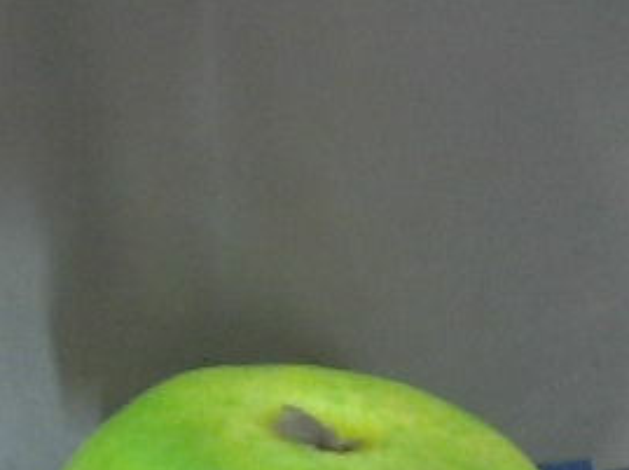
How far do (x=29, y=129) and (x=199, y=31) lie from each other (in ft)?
0.094

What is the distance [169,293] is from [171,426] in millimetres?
26

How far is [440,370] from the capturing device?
6.98 inches

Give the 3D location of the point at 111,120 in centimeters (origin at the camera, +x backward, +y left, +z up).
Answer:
(-15.8, 3.0, 1.7)

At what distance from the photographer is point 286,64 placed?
0.519 feet

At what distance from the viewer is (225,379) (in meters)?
0.162

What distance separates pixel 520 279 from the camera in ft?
0.569

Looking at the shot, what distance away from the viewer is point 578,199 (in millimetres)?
170

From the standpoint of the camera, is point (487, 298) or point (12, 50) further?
point (487, 298)

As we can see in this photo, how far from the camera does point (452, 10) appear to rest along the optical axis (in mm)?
159

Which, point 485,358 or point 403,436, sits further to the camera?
point 485,358

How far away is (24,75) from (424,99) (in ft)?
0.191

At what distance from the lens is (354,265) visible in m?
0.170

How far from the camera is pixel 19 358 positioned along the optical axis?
16.8 cm

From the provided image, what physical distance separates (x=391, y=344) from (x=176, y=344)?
0.034m

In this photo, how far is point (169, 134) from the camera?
159mm

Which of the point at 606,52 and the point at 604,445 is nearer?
the point at 606,52

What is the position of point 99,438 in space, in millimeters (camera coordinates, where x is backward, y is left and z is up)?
(-153, 31, -29)

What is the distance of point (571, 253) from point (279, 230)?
0.149 ft

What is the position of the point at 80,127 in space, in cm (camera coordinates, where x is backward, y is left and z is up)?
(-15.7, 3.4, 1.6)
